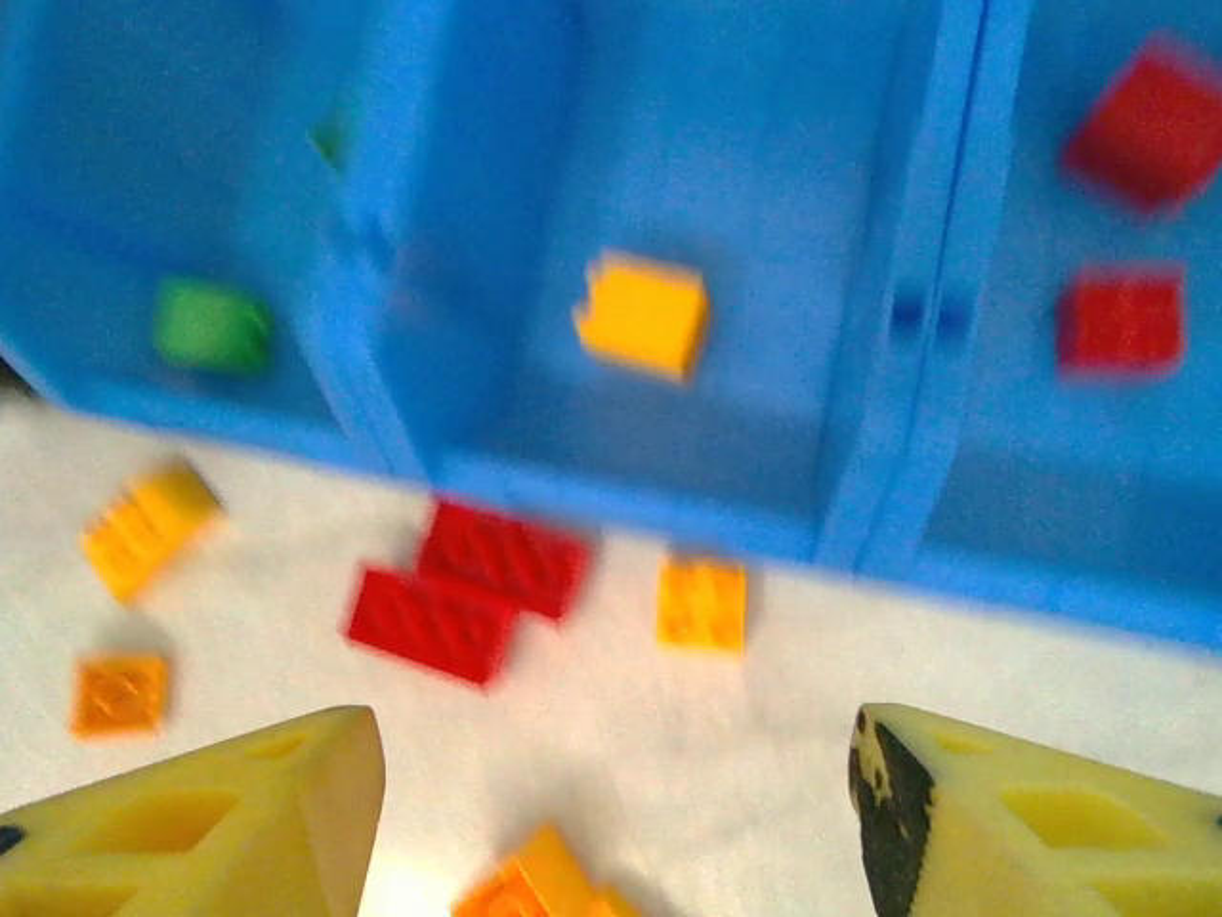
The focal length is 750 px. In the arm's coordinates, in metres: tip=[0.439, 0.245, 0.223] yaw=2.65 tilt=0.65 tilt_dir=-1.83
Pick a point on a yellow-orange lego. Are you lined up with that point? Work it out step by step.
Yellow-orange lego: pixel (701, 597)
Where the gripper would land if lowered straight down: (701, 641)
Error right in the picture ~ 0.001 m
Error up in the picture ~ 0.015 m
Picture right, in the arm's axes = (cos(yaw), sin(yaw)) = (cos(2.65), sin(2.65)) = (-0.882, 0.472)
Picture up, in the arm's axes = (-sin(yaw), cos(yaw)) = (-0.472, -0.882)
Move = error right * picture right + error up * picture up = 0.001 * (-0.882, 0.472) + 0.015 * (-0.472, -0.882) = (-0.008, -0.013) m
Goal = tip + move = (0.439, 0.245) + (-0.008, -0.013) = (0.431, 0.232) m
Distance to move = sqrt((-0.008)**2 + (-0.013)**2) = 0.015 m
Lined up (within 0.02 m)? 0.015 < 0.02, so yes
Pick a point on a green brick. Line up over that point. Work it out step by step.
Green brick: pixel (214, 329)
Where the gripper would land if lowered straight down: (701, 641)
Error right in the picture ~ -0.196 m
Error up in the picture ~ 0.127 m
Picture right, in the arm's axes = (cos(yaw), sin(yaw)) = (cos(2.65), sin(2.65)) = (-0.882, 0.472)
Picture up, in the arm's axes = (-sin(yaw), cos(yaw)) = (-0.472, -0.882)
Move = error right * picture right + error up * picture up = -0.196 * (-0.882, 0.472) + 0.127 * (-0.472, -0.882) = (0.113, -0.205) m
Goal = tip + move = (0.439, 0.245) + (0.113, -0.205) = (0.552, 0.040) m
Distance to move = sqrt(0.113**2 + (-0.205)**2) = 0.234 m
Lined up already (within 0.02 m)? 0.234 >= 0.02, so no
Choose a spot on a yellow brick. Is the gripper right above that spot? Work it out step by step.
Yellow brick: pixel (541, 879)
Where the gripper would land if lowered straight down: (701, 641)
Error right in the picture ~ -0.056 m
Error up in the picture ~ -0.080 m
Picture right, in the arm's axes = (cos(yaw), sin(yaw)) = (cos(2.65), sin(2.65)) = (-0.882, 0.472)
Picture up, in the arm's axes = (-sin(yaw), cos(yaw)) = (-0.472, -0.882)
Move = error right * picture right + error up * picture up = -0.056 * (-0.882, 0.472) + (-0.080) * (-0.472, -0.882) = (0.087, 0.044) m
Goal = tip + move = (0.439, 0.245) + (0.087, 0.044) = (0.526, 0.289) m
Distance to move = sqrt(0.087**2 + 0.044**2) = 0.097 m
Lined up (within 0.02 m)? 0.097 >= 0.02, so no
